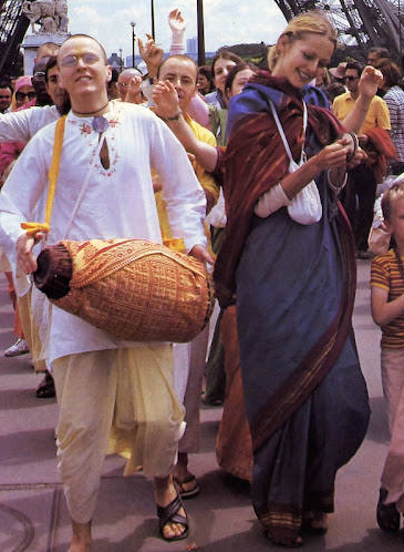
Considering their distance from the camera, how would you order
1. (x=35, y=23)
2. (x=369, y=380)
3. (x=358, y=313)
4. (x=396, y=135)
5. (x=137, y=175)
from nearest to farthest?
(x=137, y=175), (x=369, y=380), (x=358, y=313), (x=396, y=135), (x=35, y=23)

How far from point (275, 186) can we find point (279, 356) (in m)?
0.58

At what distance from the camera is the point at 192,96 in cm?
460

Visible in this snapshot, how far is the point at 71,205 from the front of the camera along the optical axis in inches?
137

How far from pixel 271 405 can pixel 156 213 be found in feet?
2.52

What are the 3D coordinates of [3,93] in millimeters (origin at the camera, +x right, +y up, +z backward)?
(-2182, 2006, -11553)

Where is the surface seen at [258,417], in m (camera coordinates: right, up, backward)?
(0.20, -0.49, -3.65)

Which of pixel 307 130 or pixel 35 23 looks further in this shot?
pixel 35 23

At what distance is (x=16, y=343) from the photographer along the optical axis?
7194mm

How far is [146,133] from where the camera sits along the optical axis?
360 cm

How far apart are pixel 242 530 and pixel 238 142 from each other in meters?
1.38

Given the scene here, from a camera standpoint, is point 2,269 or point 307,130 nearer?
point 307,130

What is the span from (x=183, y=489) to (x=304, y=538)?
655 millimetres

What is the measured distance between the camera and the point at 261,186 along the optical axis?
3638 millimetres

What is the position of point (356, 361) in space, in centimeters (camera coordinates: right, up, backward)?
(54, -30, -367)

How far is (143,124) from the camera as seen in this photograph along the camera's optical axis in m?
3.59

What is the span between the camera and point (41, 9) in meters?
31.6

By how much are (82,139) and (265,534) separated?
1.51 m

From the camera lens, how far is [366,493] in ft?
13.4

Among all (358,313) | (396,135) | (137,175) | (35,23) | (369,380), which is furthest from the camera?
(35,23)

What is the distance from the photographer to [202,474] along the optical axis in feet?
14.5

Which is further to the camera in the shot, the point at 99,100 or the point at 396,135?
the point at 396,135

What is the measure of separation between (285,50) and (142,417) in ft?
4.58
